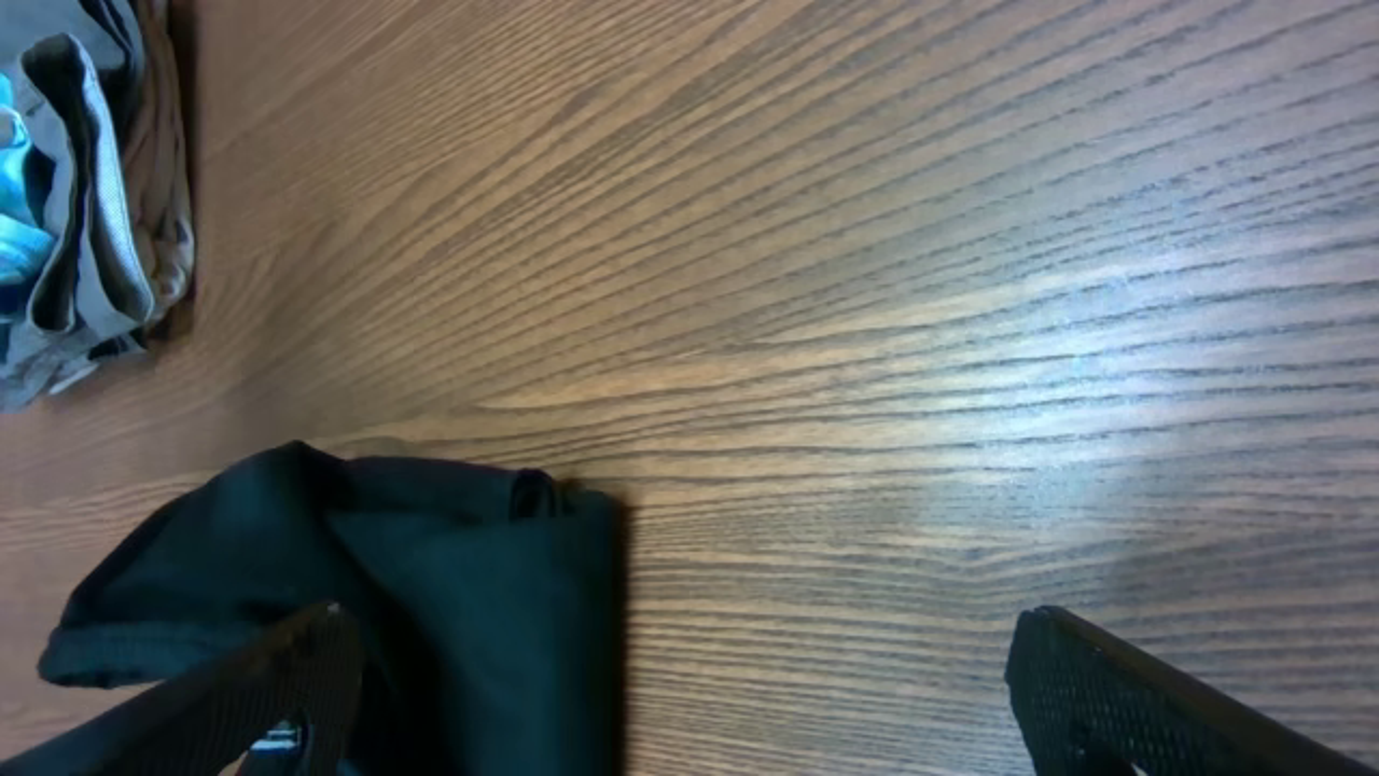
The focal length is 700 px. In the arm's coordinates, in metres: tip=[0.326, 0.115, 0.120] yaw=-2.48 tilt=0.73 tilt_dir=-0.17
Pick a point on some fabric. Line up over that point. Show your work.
Fabric: at (462, 552)
Where the gripper would land: (912, 536)
Offset right in the image ≈ -0.143 m
Offset up in the image ≈ -0.011 m
Image right, in the arm's axes = (cos(yaw), sin(yaw)) = (cos(-2.48), sin(-2.48)) = (-0.789, -0.614)
Image up, in the arm's axes = (-sin(yaw), cos(yaw)) = (0.614, -0.789)
Move = offset right * image right + offset up * image up = -0.143 * (-0.789, -0.614) + (-0.011) * (0.614, -0.789) = (0.106, 0.096) m
Goal = tip + move = (0.326, 0.115) + (0.106, 0.096) = (0.432, 0.211) m
Distance to move = sqrt(0.106^2 + 0.096^2) = 0.143 m
Lined up to begin with (within 0.02 m)? 0.143 >= 0.02, so no
